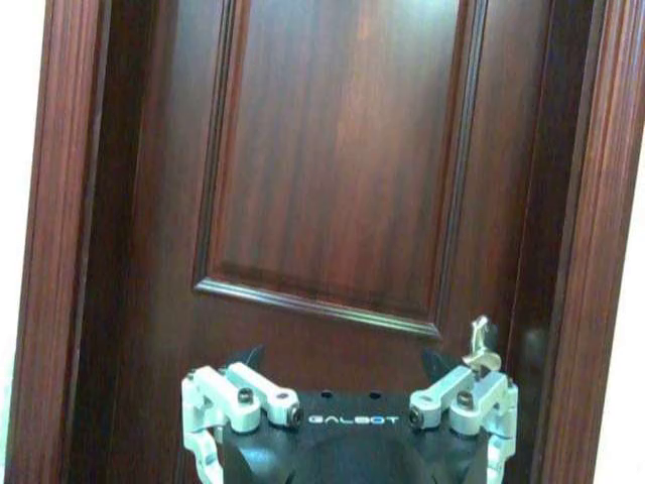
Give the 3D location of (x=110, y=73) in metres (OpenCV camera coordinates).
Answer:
(-0.319, -0.190, 0.479)

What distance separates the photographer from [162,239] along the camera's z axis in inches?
22.23

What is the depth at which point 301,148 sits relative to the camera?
56.8 centimetres

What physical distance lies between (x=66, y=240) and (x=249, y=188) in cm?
26.8

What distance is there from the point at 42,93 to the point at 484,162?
0.685m

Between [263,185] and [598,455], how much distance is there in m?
0.608

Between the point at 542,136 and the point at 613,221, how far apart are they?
0.149 m

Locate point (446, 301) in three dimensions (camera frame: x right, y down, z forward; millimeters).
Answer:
(211, 75, 573)

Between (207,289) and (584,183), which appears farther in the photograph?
(207,289)

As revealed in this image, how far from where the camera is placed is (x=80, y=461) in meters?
0.500

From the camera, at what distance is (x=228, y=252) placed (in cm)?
56.9

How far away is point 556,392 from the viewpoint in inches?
18.31

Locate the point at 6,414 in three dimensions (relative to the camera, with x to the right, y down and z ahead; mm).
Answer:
(-453, 181, 463)

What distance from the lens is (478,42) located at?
0.566 meters

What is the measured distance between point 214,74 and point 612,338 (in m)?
0.681

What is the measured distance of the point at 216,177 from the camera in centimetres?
56.6

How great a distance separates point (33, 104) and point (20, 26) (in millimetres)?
84

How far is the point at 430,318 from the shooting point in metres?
0.574

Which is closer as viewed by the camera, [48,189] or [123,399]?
[48,189]

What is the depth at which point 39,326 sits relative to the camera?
459 millimetres
